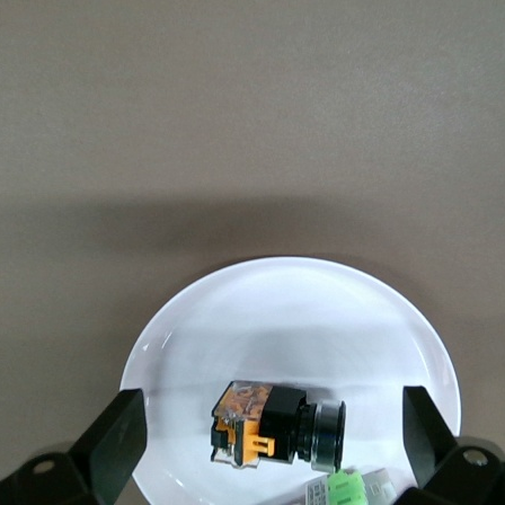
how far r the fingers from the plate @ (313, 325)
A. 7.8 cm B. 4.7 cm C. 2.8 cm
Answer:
A
